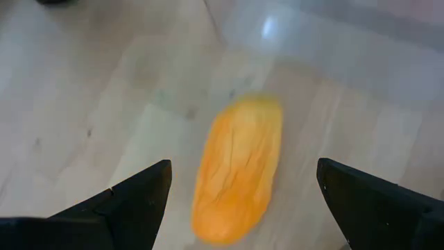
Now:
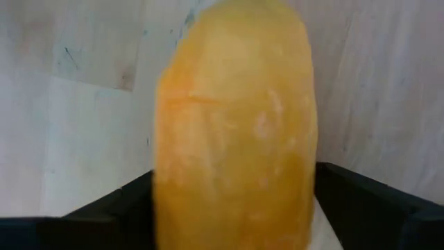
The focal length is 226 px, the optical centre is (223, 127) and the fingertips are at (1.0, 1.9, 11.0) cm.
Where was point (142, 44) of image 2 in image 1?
[204, 98]
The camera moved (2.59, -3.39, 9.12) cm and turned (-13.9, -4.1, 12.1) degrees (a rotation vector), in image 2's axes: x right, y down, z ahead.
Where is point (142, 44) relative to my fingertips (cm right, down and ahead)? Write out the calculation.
In image 1: (204, 98)
Lens distortion: small
Without the rotation = (204, 98) rotated by (13.9, 4.1, -12.1) degrees = (208, 43)
Parallax in x = 208 - 142 = 66 px
Pixels from centre = 208 - 223 = -15 px
Depth = (focal length * move right - pixels from centre * move ahead) / parallax = (226 * 2.59 - (-15) * 9.12) / 66 = (585.34 - (-136.8)) / 66 = 722.14 / 66 = 10.9 cm
Right of the camera = (x - centre x) * depth / focal length = (142 - 223) * 10.9 / 226 = -3.9 cm
Down from the camera = (y - centre y) * depth / focal length = (44 - 127) * 10.9 / 226 = -4.0 cm
Offset = (right, down, depth) - fingertips = (-3.9, -4.0, 10.9) - (1.0, 1.9, 11.0) = (-4.9, -5.9, -0.1) cm
Is that point where the fingertips would close? no
